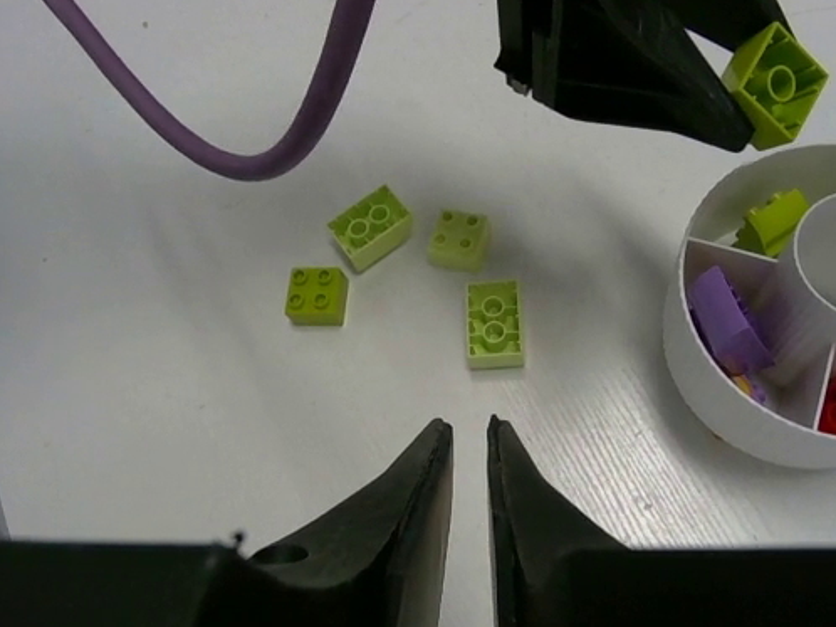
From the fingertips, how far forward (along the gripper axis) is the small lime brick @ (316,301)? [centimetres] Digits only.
19.9
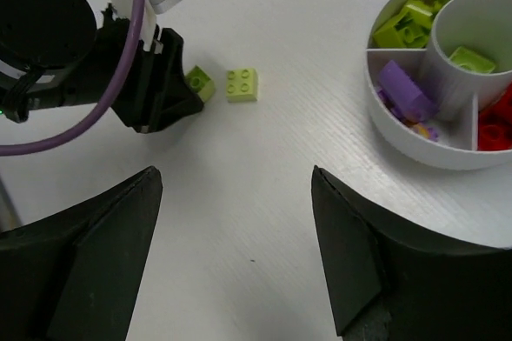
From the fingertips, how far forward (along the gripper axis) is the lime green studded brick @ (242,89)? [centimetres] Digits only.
19.0
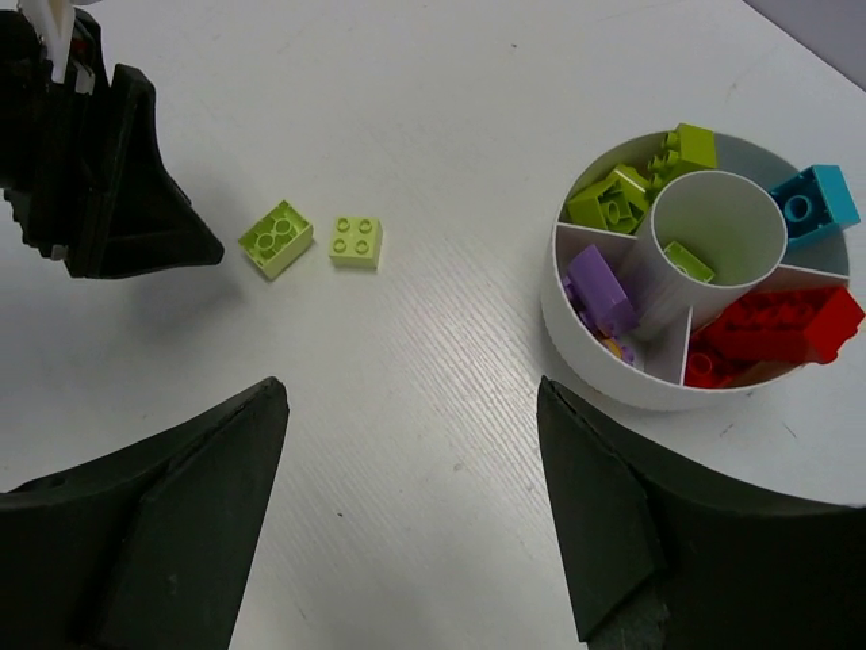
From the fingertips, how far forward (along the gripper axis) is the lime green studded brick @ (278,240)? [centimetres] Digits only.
21.0
